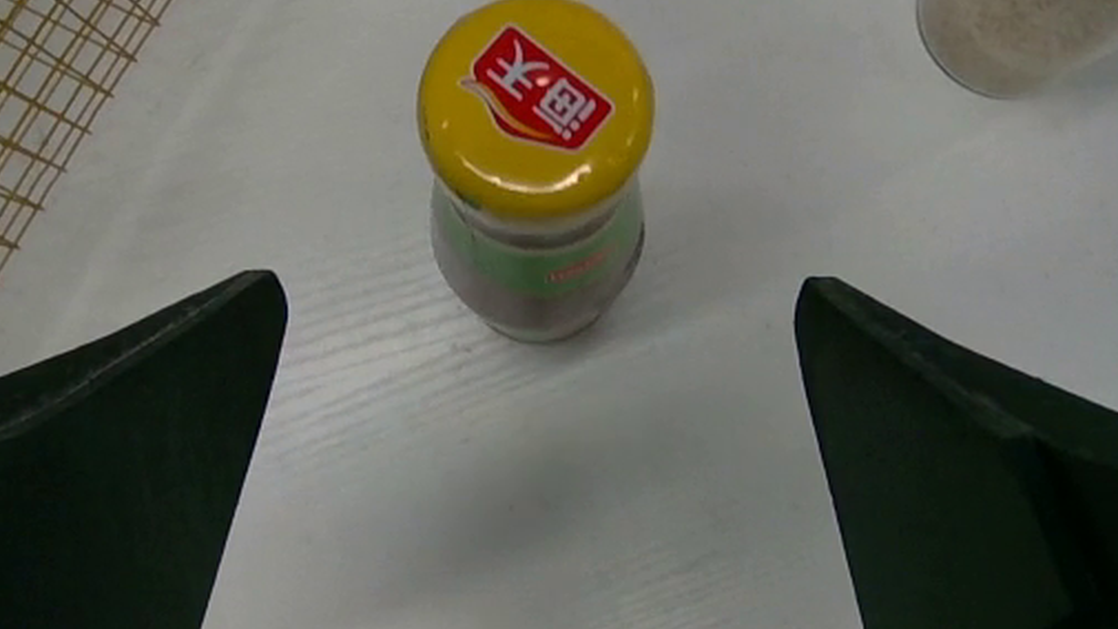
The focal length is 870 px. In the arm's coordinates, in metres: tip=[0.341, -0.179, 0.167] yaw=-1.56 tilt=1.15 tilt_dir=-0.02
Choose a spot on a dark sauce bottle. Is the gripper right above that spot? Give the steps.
Dark sauce bottle: at (539, 165)
Going straight down, the gripper lands at: (538, 294)
Offset right in the image ≈ -0.001 m
Offset up in the image ≈ 0.012 m
Image right, in the arm's axes = (cos(yaw), sin(yaw)) = (cos(-1.56), sin(-1.56)) = (0.011, -1.000)
Image up, in the arm's axes = (-sin(yaw), cos(yaw)) = (1.000, 0.011)
Move = offset right × image right + offset up × image up = -0.001 × (0.011, -1.000) + 0.012 × (1.000, 0.011) = (0.012, 0.001) m
Target = tip + move = (0.341, -0.179) + (0.012, 0.001) = (0.353, -0.178) m
Length of the move = √(0.012² + 0.001²) = 0.012 m
Lined up (within 0.02 m)? 0.012 < 0.02, so yes
